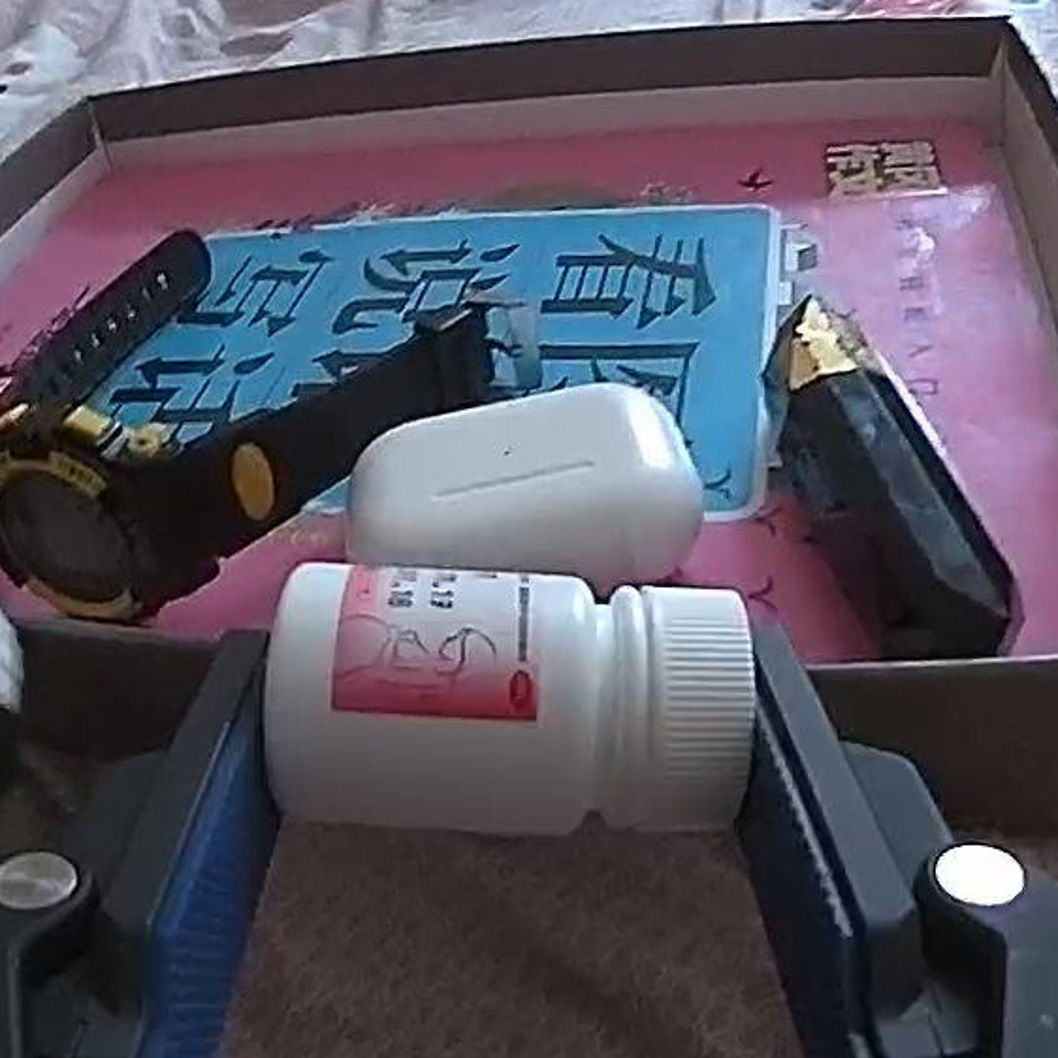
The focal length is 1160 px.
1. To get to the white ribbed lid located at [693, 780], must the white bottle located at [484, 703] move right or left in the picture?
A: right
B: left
A: right
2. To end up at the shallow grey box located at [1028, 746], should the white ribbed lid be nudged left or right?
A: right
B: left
A: right
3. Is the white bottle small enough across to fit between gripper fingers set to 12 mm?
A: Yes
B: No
B: No
